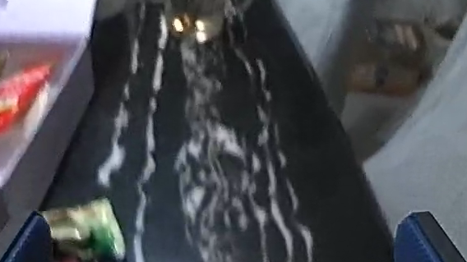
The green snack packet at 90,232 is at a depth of 322 mm.
